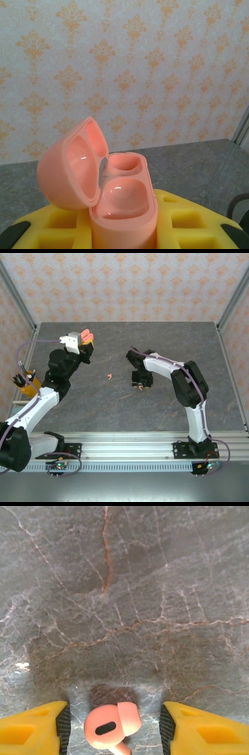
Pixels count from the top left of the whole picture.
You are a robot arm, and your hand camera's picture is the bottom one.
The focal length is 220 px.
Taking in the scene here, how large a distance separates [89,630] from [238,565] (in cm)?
5.2

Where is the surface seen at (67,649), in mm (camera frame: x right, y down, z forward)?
(-21, 7, 80)

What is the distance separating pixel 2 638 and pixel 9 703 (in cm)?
3.1

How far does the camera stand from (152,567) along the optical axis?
6.8cm

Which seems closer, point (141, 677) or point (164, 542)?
point (164, 542)

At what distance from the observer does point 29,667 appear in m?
0.08

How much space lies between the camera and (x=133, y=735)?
9.9 cm

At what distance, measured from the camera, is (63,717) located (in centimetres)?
8.2

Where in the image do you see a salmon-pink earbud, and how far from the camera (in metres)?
(108, 726), 0.082 metres

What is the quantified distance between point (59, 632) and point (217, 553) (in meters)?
0.06

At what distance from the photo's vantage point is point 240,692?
9.0 cm

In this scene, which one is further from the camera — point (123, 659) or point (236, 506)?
point (123, 659)

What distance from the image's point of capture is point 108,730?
8.1cm

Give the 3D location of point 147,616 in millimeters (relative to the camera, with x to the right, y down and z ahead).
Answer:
(8, -5, 75)

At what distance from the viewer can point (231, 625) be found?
0.08m

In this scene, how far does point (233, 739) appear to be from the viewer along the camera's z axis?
2.61 inches

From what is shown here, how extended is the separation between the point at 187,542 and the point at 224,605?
0.081 ft
